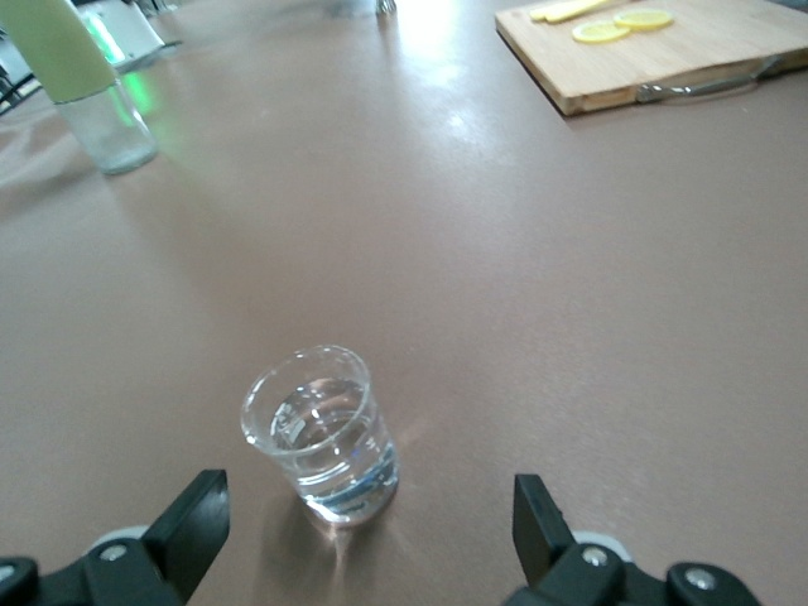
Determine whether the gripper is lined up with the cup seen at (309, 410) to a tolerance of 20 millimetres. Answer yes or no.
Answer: No
